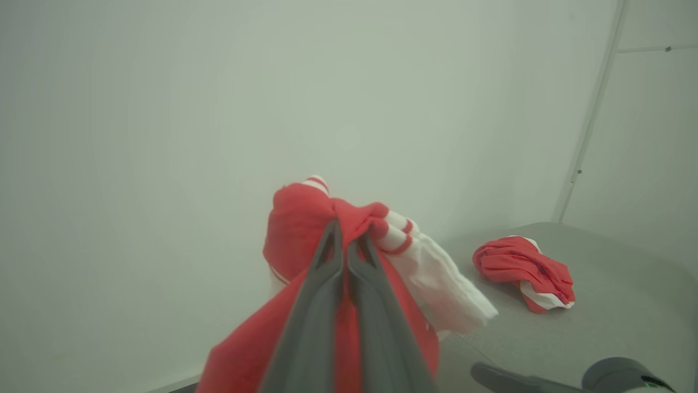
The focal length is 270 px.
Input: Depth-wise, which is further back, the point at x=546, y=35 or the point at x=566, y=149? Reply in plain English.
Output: The point at x=566, y=149 is further away.
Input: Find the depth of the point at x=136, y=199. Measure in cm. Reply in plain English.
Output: Maybe 42.9 cm.
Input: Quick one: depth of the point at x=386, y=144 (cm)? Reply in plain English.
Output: It's roughly 68.9 cm from the lens.
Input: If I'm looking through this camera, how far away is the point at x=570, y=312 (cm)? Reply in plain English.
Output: Estimated at 47.5 cm.
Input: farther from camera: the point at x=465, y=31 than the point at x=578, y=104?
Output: no
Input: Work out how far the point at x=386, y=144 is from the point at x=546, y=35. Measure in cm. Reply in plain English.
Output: They're about 77.8 cm apart.
